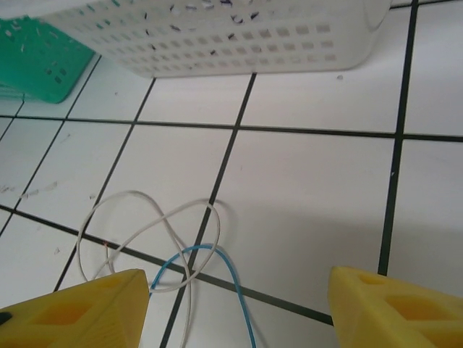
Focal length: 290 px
Would a person facing the camera need to reach to their left to get the teal basket at pixel (42, 61)?
=> No.
If you read the photo like a line of Hebrew text, does the teal basket at pixel (42, 61) come before or after the middle?
=> After.
